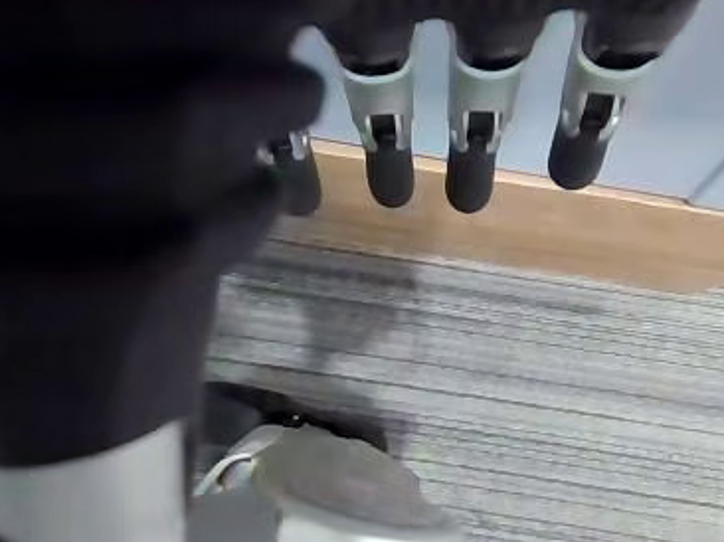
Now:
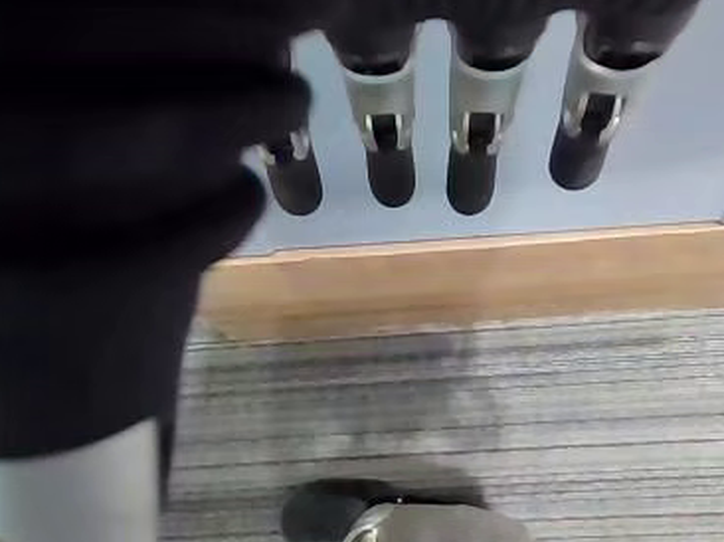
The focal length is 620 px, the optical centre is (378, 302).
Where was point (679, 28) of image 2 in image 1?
on the gripper
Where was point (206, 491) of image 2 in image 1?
hidden
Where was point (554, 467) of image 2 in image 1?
[462, 415]
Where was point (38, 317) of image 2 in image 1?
on the gripper
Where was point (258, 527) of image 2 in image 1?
hidden
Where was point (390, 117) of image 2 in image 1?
on the gripper
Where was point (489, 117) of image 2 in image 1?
on the gripper
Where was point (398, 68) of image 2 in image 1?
on the gripper
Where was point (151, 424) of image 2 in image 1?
on the gripper
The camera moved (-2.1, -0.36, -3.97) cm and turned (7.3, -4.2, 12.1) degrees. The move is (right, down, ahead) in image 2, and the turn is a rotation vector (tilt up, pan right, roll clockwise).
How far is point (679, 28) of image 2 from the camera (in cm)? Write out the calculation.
Same point in image 1: it moves with the camera, so can't triangulate
Depth: about 9.8 cm
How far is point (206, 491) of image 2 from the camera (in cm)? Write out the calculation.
Same point in image 1: hidden, so can't triangulate
Depth: about 63.9 cm
